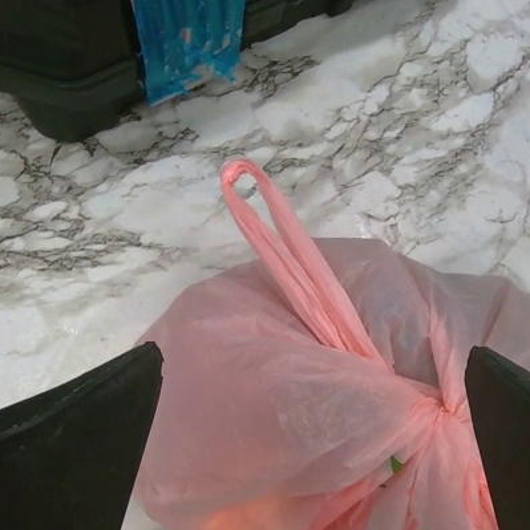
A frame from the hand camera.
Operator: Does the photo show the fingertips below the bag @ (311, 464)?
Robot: no
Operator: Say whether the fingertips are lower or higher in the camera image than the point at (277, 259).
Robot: lower
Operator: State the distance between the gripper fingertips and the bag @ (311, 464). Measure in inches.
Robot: 3.9
